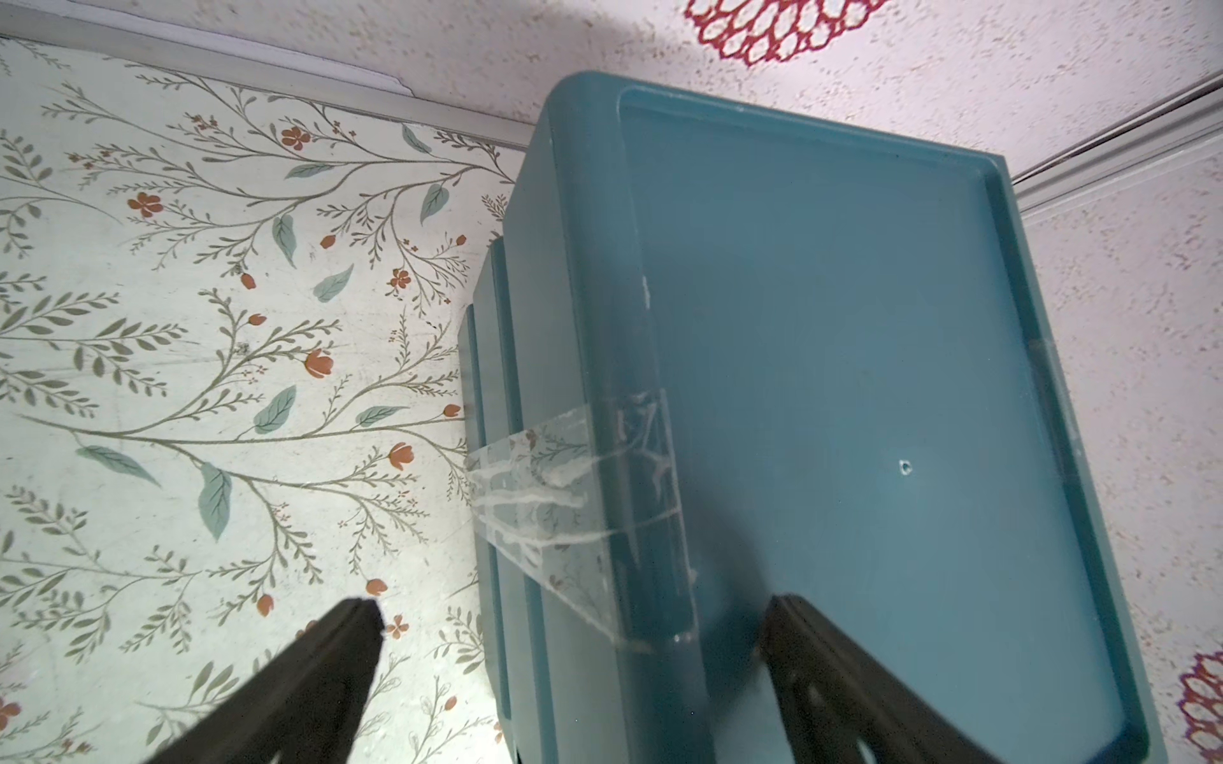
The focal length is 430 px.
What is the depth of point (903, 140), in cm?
14.1
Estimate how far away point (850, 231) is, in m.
0.128
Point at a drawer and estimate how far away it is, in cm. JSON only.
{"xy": [829, 331], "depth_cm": 11.8}
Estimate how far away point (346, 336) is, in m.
0.277
